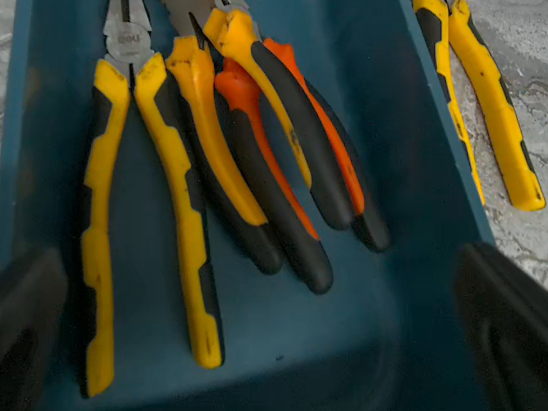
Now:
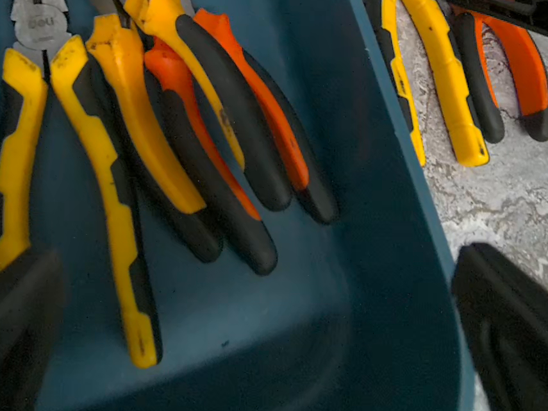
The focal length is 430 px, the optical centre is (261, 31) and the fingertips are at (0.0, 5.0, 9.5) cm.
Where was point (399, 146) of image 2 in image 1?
[459, 178]
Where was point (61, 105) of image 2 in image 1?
[142, 114]
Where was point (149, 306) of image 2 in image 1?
[214, 310]
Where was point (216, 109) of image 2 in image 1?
[286, 128]
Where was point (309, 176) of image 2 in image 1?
[364, 202]
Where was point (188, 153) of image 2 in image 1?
[252, 169]
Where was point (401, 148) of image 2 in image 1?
[461, 180]
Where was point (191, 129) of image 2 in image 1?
[257, 147]
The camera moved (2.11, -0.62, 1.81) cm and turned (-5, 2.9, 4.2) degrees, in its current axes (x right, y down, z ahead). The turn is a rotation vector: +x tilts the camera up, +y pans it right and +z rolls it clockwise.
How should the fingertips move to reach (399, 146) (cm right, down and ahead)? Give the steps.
Match in image 1: (459, 178)
Lens distortion: small
Corrected for the turn = (459, 178) rotated by (5, -2.9, -4.2) degrees = (437, 121)
Shift in x = 437 - 399 = 38 px
Pixels from centre = 437 - 261 = 176 px
Depth = (focal length · move right - pixels from centre · move ahead) / shift = (430 · 2.11 - 176 · 1.81) / 38 = (907.3 - 318.56) / 38 = 588.74 / 38 = 15.5 cm
Right of the camera ≈ 5.0 cm
Down from the camera ≈ 3.9 cm
From the fingertips = (right, down, depth) - fingertips = (5.0, 3.9, 15.5) - (0.0, 5.0, 9.5) = (5.0, -1.1, 6.0) cm
Would closing now pinch that exact spot? no
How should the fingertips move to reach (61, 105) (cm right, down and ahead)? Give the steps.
Match in image 1: (142, 114)
Lens distortion: small
Corrected for the turn = (142, 114) rotated by (5, -2.9, -4.2) degrees = (125, 86)
Shift in x = 125 - 61 = 64 px
Pixels from centre = 125 - 261 = -136 px
Depth = (focal length · move right - pixels from centre · move ahead) / shift = (430 · 2.11 - (-136) · 1.81) / 64 = (907.3 - (-246.16)) / 64 = 1153.46 / 64 = 18.0 cm
Right of the camera ≈ -8.3 cm
Down from the camera ≈ 2.9 cm
From the fingertips = (right, down, depth) - fingertips = (-8.3, 2.9, 18.0) - (0.0, 5.0, 9.5) = (-8.3, -2.1, 8.5) cm
Would closing now pinch that exact spot? no
